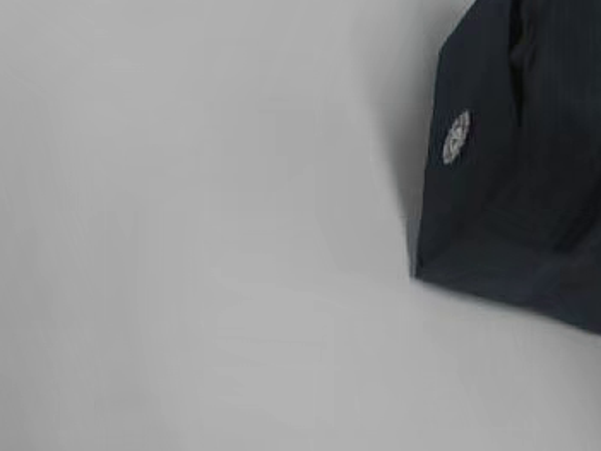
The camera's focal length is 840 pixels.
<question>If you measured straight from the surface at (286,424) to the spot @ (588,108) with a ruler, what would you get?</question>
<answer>21.0 cm</answer>
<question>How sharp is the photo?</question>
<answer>The photo is soft and somewhat blurry, with little fine detail.</answer>
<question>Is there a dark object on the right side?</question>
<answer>Yes, a dark object is partly visible on the right.</answer>
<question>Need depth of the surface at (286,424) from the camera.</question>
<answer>42.9 cm</answer>
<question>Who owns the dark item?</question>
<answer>The photo can't tell.</answer>
